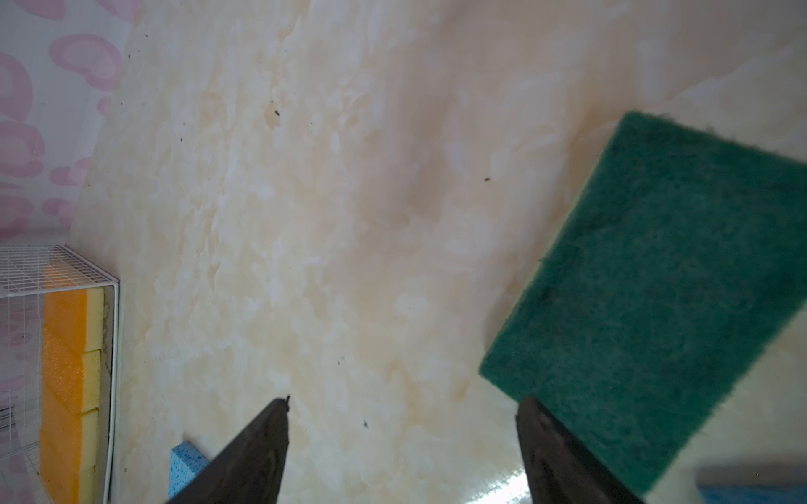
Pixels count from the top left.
Suppose the gripper grabbed at its current spot and missed the light blue sponge at (189, 460); from the camera's view, was the light blue sponge at (189, 460) to the right or left of the miss?
Answer: left
Which word wrongly describes where the green sponge at (668, 286) is relative to the light blue sponge at (189, 460), right or left?
Answer: left
If air were blown at the green sponge at (668, 286) from the photo's middle outward, which way would the green sponge at (668, 286) be pushed, left or right?
Answer: right
With focus locked on the green sponge at (668, 286), does the light blue sponge at (189, 460) sit behind the focus or in front of the focus?
Answer: behind the focus
